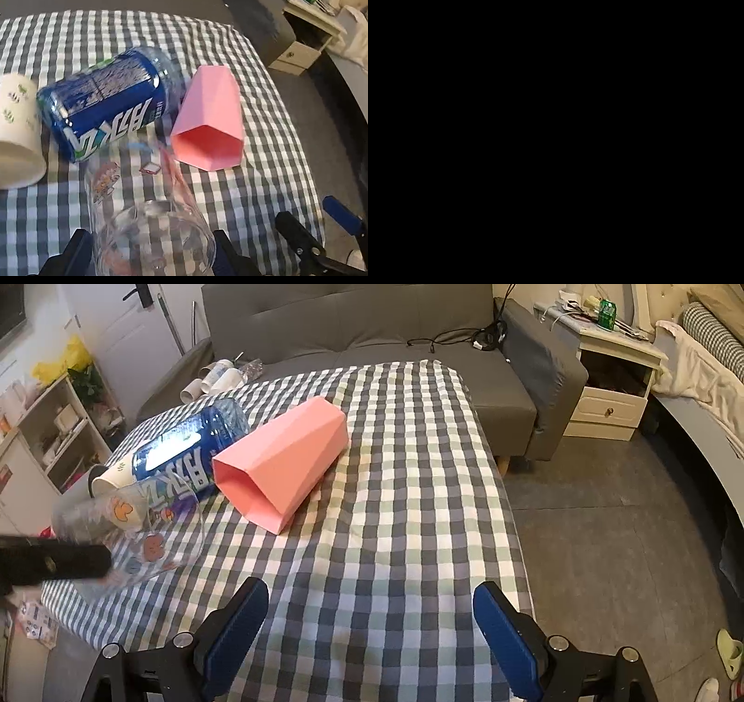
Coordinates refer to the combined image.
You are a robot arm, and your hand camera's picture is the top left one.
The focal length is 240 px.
Width across the pink cup near x=209, y=120, please. Answer: About 2.2in.
Checking: how far is the white cup near x=5, y=136 from my camera right now? Answer: About 5.3in.
what depth is the pink cup near x=209, y=120 at Answer: About 7.0in.
